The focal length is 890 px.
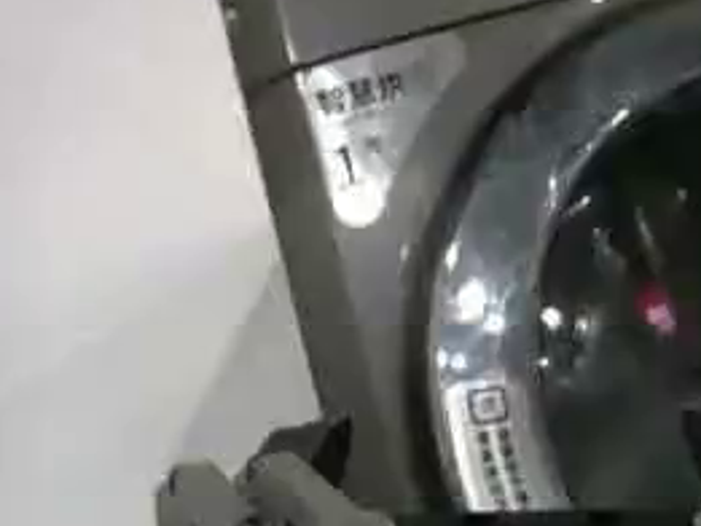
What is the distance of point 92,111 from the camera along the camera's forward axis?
152.8cm

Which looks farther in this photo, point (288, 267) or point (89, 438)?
point (89, 438)

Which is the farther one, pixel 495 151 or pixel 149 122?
pixel 149 122

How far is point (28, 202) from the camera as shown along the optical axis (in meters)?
1.496

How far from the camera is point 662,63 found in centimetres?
60.9

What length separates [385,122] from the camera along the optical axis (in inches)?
25.42

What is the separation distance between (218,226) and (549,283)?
3.096 ft

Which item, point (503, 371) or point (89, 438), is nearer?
point (503, 371)

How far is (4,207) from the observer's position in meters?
1.495

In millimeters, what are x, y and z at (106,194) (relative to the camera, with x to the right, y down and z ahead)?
(-384, -112, 1495)

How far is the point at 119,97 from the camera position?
1531 mm

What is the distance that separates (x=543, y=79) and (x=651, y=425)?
26.6 centimetres

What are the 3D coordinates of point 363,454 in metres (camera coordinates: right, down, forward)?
(0.011, 0.130, 0.614)

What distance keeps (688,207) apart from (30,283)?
111.0cm

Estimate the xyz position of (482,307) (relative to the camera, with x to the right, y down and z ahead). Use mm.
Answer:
(88, 29, 578)

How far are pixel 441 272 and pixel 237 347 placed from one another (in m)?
0.878

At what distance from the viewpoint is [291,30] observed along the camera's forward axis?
666 mm

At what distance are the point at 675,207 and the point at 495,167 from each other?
154 mm

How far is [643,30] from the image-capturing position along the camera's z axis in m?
0.618

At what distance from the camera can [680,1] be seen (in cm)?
62.4

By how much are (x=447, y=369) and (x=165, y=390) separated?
36.22 inches
